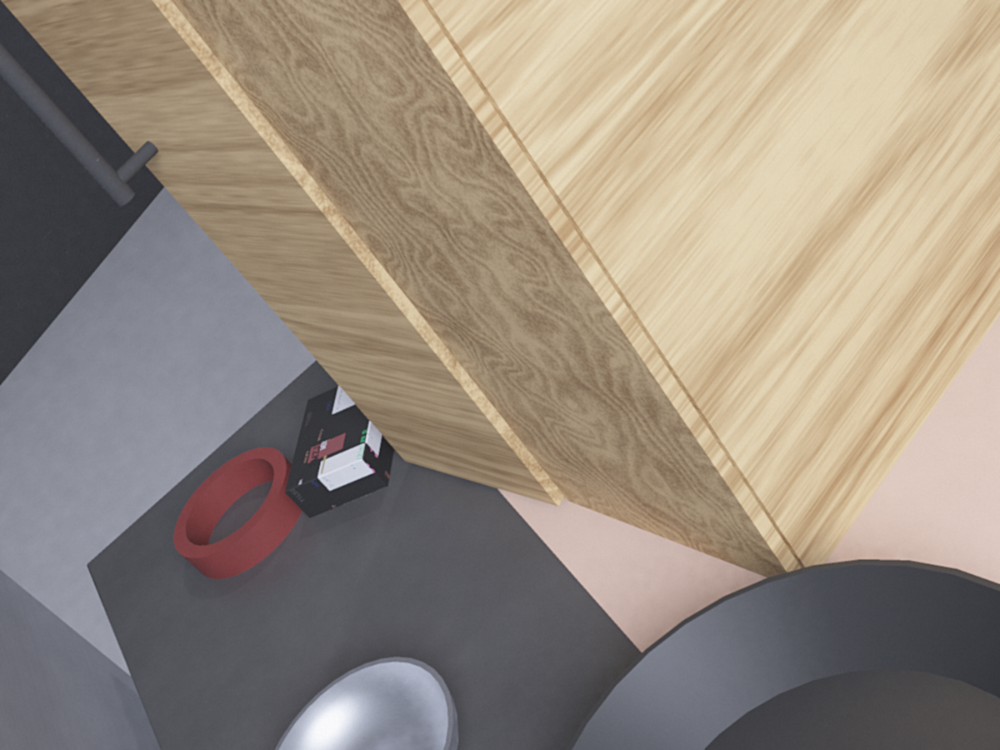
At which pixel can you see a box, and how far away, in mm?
(337, 455), 859 mm

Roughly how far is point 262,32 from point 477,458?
0.315 meters

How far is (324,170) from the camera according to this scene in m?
0.597

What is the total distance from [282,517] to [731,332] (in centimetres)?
42.3

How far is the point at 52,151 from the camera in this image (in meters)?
3.849

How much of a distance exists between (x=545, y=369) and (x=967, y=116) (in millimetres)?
235

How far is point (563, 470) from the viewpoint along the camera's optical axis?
70.7 centimetres

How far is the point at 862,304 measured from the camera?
23.57 inches

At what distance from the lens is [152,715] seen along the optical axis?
0.820m

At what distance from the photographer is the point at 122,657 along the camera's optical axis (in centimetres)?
238.2

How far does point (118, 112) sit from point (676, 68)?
12.63 inches

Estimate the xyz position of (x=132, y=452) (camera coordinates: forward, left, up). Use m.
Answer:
(2.940, 0.825, -0.175)

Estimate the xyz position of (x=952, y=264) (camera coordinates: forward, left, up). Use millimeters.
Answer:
(635, -220, 54)

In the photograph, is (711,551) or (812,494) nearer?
(812,494)

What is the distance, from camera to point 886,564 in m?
0.537

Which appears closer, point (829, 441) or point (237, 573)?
point (829, 441)

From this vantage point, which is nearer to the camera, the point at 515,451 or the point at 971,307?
the point at 971,307

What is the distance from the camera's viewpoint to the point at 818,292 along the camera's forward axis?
57.9 centimetres
